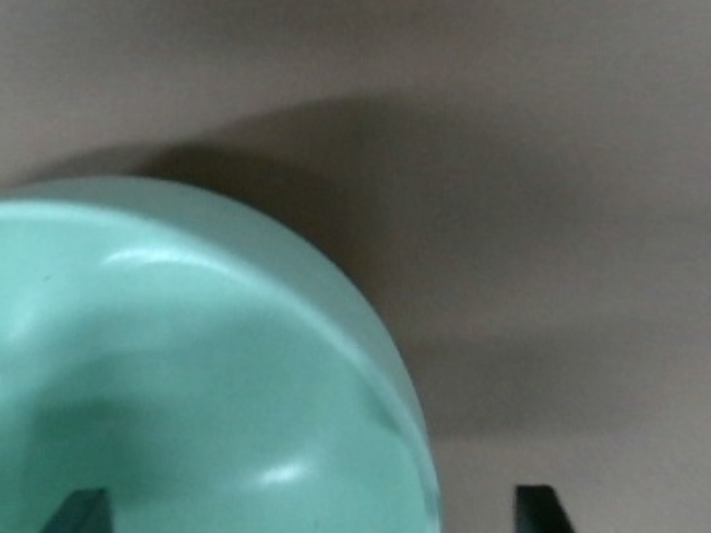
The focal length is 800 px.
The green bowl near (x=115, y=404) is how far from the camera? 21.3 cm from the camera.
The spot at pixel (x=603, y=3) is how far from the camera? 15.8 cm from the camera.
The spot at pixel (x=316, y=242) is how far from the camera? 19.3 cm from the camera.
